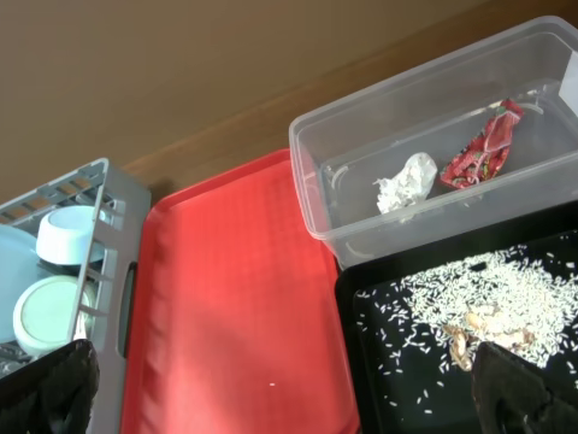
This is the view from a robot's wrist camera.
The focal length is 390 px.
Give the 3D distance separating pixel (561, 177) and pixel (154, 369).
50.1 centimeters

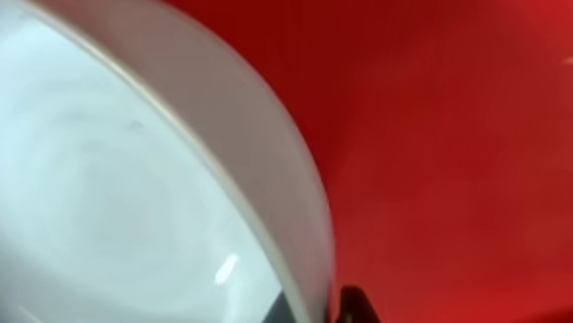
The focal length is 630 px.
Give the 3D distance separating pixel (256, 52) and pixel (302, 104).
1.5 centimeters

